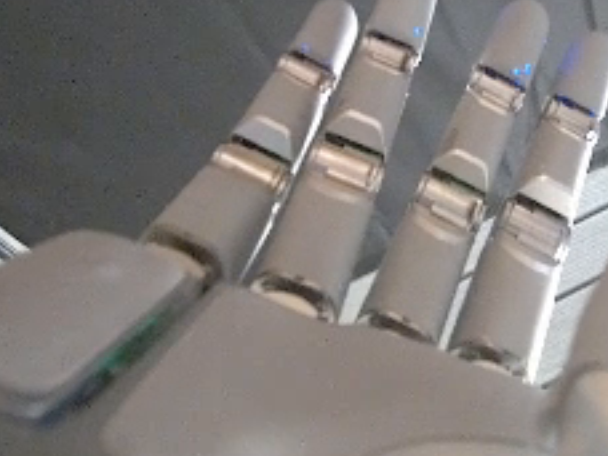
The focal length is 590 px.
the point at [489, 14] camera depth	0.666 m
camera depth of the point at [246, 70]	0.699 m
the point at [134, 62] camera distance	0.688 m
the point at [4, 201] distance from the point at [246, 70]	0.324 m
the point at [180, 124] depth estimate	0.742 m
distance from camera to the point at [156, 102]	0.722 m
